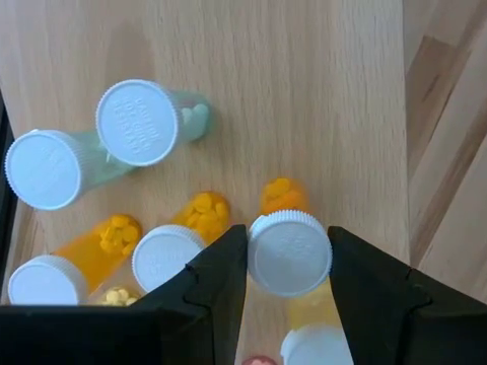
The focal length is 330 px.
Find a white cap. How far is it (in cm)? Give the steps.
Pixel: (48, 283)
Endpoints: (9, 280), (85, 280)
Size in the image = 85 - 9 = 76 px
Physical size: about 2.6 cm
Distance from the camera = focal length * physical size / size in the image = 330 * 2.6 / 76 = 11.3 cm
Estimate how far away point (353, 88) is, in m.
0.153
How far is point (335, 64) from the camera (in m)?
0.150
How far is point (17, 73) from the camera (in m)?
0.158
